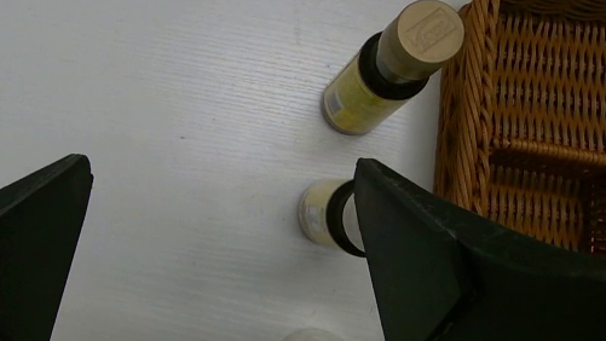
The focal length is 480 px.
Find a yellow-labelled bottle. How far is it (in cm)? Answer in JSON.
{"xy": [397, 61], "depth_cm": 20.2}
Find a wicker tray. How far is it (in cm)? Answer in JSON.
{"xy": [534, 149], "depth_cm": 26.8}
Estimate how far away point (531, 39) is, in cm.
33.6
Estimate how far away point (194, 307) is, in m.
0.315
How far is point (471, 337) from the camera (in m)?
0.074
